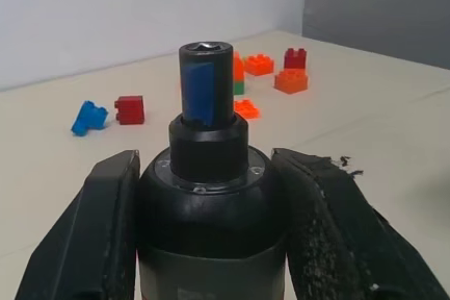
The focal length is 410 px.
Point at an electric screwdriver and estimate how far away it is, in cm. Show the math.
Location: (208, 219)
Endpoints: (140, 208), (283, 208)
Span in the image = 283 − 140 = 143 px
True span ≈ 2.9 cm
Distance = focal length × true span / span in the image = 410 × 2.9 / 143 = 8.3 cm
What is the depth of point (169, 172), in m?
0.087
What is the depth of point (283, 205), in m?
0.083
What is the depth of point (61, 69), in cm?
70.0
